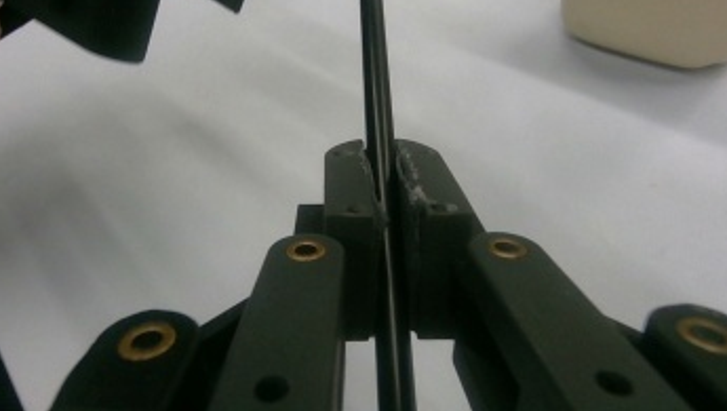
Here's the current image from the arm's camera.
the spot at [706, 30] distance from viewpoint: 188 mm
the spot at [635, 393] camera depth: 50 mm
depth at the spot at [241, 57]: 300 mm
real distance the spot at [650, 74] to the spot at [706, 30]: 29 mm
